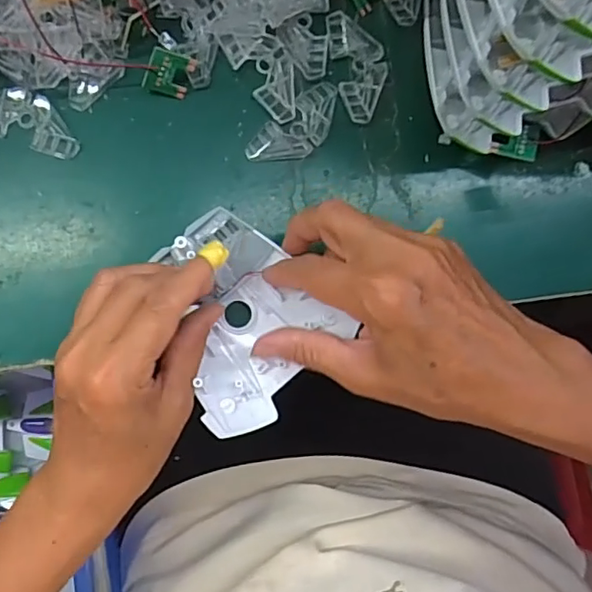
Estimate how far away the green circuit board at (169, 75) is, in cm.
31.8
